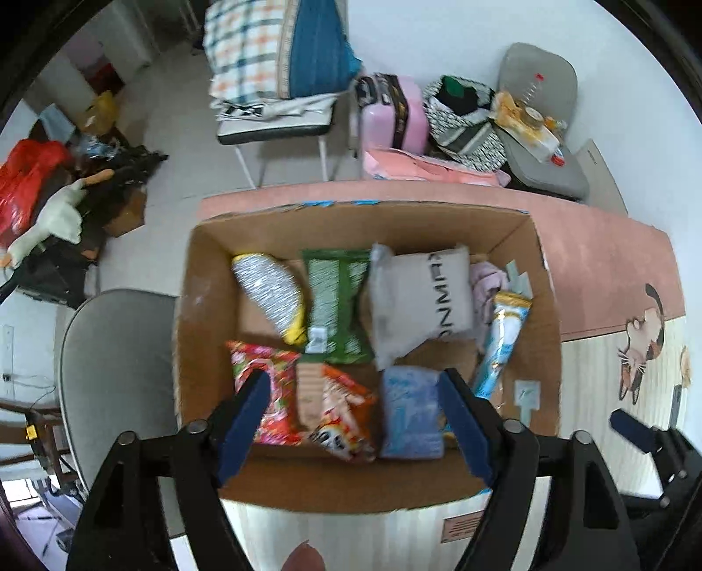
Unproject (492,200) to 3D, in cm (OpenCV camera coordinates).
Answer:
(21.1, -14.7, 34.6)

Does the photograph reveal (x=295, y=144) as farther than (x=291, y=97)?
Yes

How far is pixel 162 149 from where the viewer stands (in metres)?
1.32

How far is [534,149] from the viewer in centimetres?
70.0

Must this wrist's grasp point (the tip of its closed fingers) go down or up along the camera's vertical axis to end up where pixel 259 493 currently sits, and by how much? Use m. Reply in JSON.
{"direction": "down", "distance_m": 0.135}

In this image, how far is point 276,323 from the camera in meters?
0.28

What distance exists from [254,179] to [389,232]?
3.944 ft

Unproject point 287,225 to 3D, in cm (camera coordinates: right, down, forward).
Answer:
(-6.2, -7.1, 24.8)

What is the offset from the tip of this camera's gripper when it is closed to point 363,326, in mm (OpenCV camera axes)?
(12, -4, 160)

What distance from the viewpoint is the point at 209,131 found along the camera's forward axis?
1324mm

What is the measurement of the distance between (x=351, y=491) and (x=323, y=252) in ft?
0.80

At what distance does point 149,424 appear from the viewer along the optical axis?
0.906 feet

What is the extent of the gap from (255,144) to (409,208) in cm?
143.4

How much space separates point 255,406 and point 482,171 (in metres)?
1.00

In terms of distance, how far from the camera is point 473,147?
765 millimetres

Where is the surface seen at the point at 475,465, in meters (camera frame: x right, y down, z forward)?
(0.040, 0.053, 0.067)

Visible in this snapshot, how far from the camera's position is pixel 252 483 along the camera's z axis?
0.20 meters

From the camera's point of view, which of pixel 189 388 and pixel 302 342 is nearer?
pixel 189 388

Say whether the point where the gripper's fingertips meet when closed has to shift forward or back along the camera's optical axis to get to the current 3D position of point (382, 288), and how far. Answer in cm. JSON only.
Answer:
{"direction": "forward", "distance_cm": 14.2}

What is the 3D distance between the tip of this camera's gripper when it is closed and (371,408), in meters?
0.13

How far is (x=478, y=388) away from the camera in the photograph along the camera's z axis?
246 millimetres

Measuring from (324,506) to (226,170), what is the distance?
151.7 centimetres

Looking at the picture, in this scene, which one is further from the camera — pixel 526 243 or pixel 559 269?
pixel 559 269

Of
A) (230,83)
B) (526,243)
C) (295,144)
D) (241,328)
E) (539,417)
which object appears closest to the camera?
(539,417)

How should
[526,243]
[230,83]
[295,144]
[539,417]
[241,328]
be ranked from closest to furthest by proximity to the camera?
[539,417] < [526,243] < [241,328] < [230,83] < [295,144]

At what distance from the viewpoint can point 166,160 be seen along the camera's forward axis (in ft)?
4.21

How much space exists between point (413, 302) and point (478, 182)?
77.6 cm
